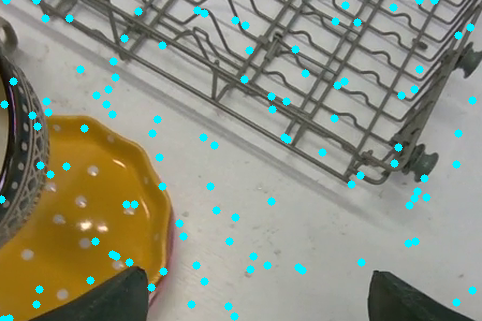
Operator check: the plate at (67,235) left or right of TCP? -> Left
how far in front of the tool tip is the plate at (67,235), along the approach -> 136 mm
